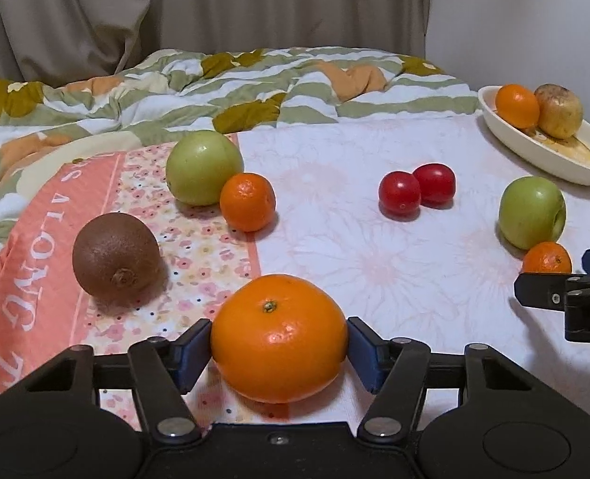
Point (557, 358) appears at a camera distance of 15.2 cm.
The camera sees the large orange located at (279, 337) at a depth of 12.1 cm.
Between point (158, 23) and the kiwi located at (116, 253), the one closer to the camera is the kiwi located at (116, 253).
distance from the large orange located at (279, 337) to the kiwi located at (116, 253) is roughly 10.2 cm
